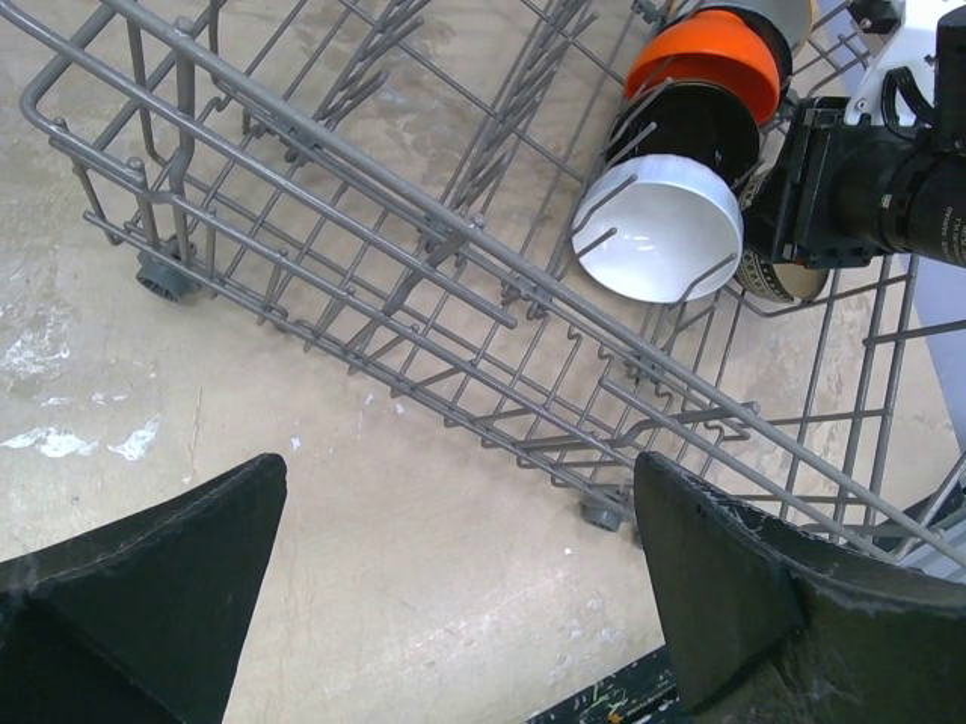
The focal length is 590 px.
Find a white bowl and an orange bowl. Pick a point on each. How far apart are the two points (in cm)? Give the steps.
White bowl: at (679, 225), depth ≈ 41.3 cm
Orange bowl: at (713, 49), depth ≈ 40.7 cm
Difference across the image ≈ 12.5 cm
Depth difference = 41.3 − 40.7 = 0.6 cm
Total distance = √(difference across the image² + depth difference²) = √(12.5² + 0.6²) = 12.5 cm
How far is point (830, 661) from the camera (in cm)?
6.4
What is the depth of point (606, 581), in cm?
44.4
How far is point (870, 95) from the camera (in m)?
0.32
